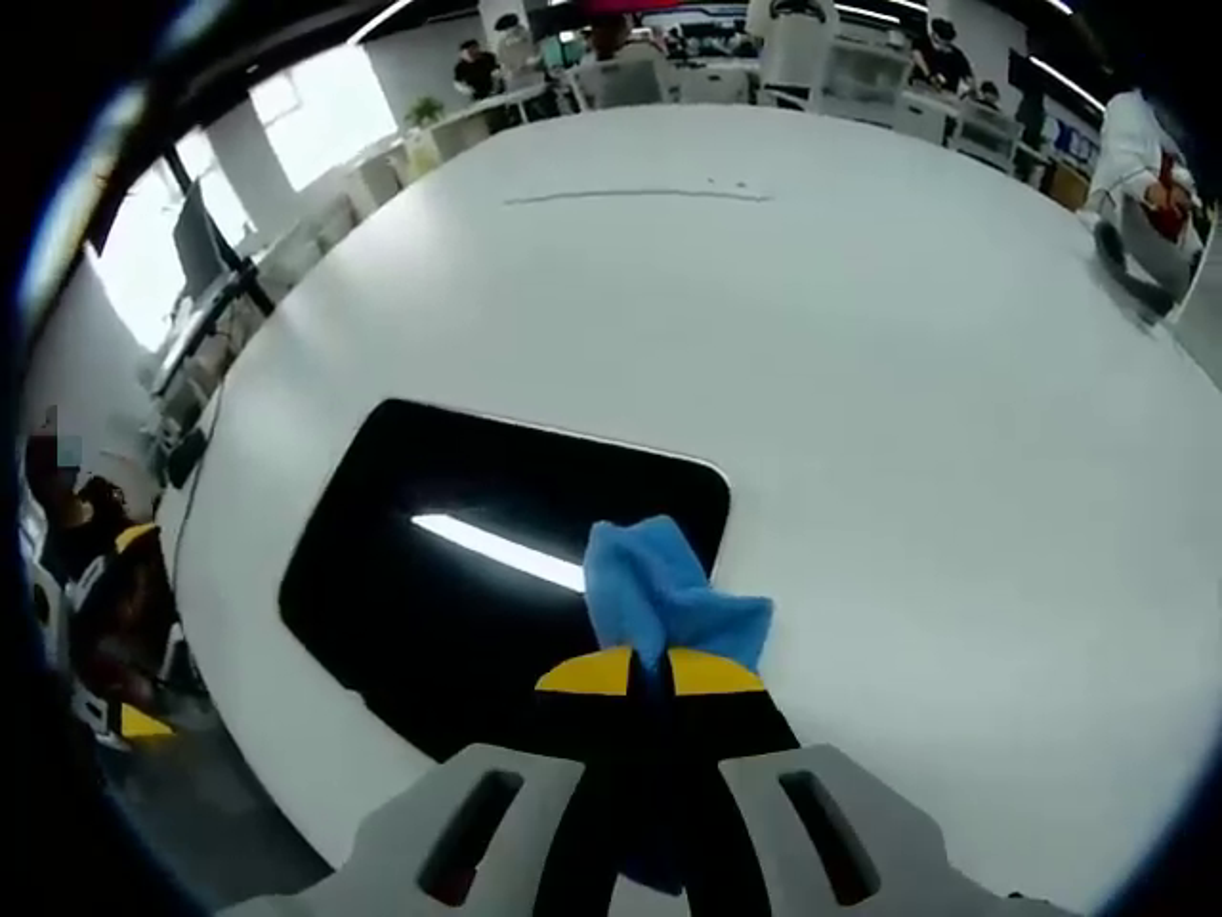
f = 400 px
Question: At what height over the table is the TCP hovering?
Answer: 1.6 centimetres.

